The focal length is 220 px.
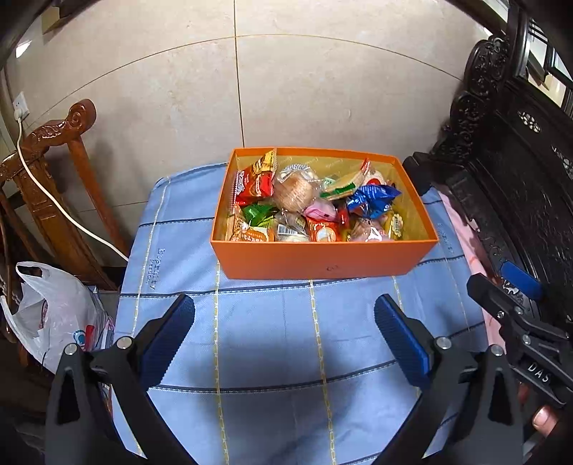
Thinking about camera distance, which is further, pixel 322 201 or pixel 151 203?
pixel 151 203

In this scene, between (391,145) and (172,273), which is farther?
(391,145)

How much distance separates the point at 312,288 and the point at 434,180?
0.410m

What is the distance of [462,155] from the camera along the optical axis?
0.382 meters

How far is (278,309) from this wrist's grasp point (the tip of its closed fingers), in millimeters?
204

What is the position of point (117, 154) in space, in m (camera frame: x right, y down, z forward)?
(-0.414, -0.202, 0.402)

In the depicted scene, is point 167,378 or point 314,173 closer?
point 167,378

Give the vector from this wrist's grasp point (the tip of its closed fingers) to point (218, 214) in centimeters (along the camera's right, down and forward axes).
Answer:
(-8.8, -6.3, 15.4)

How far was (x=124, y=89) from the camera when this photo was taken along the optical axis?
284mm

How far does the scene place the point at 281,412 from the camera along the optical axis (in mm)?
227

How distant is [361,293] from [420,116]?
429 mm

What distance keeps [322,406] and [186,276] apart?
0.294 m

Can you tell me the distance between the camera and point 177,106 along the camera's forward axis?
1.152ft

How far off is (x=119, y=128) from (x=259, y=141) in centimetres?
33.8

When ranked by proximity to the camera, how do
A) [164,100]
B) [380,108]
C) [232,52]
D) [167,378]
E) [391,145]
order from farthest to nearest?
[391,145] > [380,108] > [164,100] > [232,52] > [167,378]

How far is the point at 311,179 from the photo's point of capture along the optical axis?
0.381 m

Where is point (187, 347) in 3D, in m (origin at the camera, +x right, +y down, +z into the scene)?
(-0.144, 0.166, 0.272)

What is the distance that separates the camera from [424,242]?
0.270 m

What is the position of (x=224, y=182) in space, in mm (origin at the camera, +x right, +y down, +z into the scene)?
(-91, -81, 321)

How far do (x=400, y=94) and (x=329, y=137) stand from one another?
0.196 m

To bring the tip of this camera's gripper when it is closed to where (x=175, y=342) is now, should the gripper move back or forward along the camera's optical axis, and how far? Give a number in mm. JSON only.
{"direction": "back", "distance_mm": 49}

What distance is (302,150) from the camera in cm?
38.5

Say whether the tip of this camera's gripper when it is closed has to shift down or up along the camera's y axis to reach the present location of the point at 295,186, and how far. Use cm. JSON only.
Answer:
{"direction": "up", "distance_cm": 10.3}

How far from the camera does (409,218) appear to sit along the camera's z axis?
0.352m

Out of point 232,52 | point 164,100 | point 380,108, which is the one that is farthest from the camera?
point 380,108

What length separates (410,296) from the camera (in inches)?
12.95

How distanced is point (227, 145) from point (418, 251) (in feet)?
1.396
